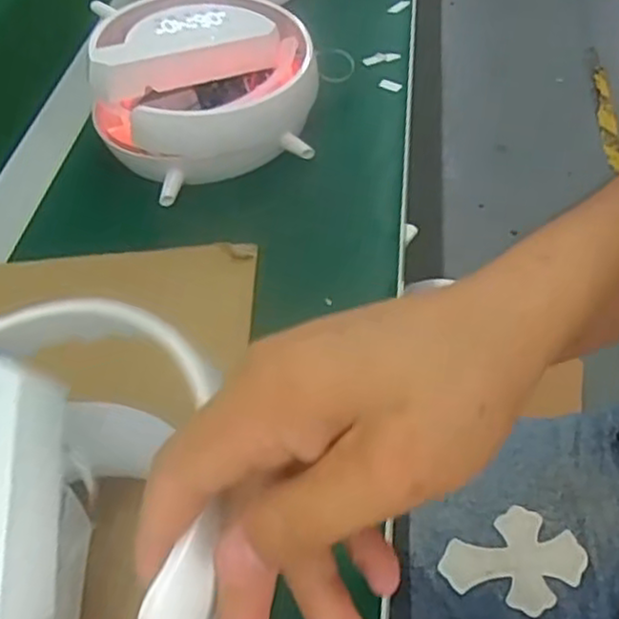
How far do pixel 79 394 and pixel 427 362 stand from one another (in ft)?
0.569

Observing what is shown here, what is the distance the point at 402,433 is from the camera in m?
0.190

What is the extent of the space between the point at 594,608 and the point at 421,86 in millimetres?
1458

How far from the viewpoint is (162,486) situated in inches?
7.96

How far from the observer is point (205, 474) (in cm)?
20.1

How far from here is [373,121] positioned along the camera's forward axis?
19.43 inches

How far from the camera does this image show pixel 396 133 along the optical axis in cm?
47.7

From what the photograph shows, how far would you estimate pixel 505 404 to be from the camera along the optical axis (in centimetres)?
20.0

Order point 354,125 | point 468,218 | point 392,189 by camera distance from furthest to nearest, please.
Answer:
1. point 468,218
2. point 354,125
3. point 392,189

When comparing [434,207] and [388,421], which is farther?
[434,207]

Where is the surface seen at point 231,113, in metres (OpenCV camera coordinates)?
(-0.048, -0.123, 0.434)

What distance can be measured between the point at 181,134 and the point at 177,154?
1.7cm

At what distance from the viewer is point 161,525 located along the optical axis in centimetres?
20.5

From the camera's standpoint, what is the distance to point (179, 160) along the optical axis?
45.8 centimetres

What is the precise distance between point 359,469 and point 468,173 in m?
1.361

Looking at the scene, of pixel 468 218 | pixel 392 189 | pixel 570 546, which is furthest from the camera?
pixel 468 218

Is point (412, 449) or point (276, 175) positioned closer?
point (412, 449)

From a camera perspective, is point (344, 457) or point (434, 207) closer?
point (344, 457)

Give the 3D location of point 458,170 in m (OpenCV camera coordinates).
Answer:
(0.326, -0.305, 1.473)

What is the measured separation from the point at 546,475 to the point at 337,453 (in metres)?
0.258

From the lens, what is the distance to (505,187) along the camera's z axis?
143.1 cm

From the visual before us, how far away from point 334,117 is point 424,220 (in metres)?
0.937

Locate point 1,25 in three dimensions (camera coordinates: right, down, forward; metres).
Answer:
(-0.577, -0.541, 1.343)
